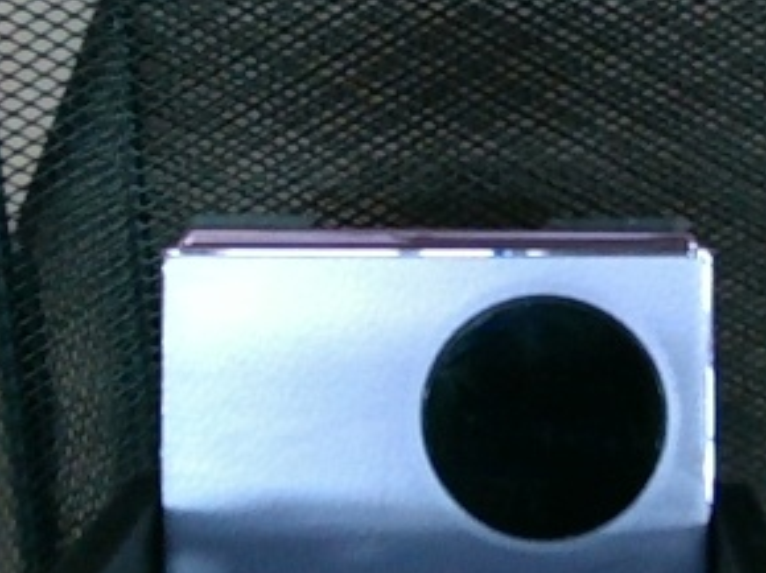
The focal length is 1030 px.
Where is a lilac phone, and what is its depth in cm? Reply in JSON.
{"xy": [437, 492], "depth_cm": 13.6}
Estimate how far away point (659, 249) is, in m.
0.138
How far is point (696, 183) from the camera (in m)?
0.252
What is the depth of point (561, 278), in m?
0.137
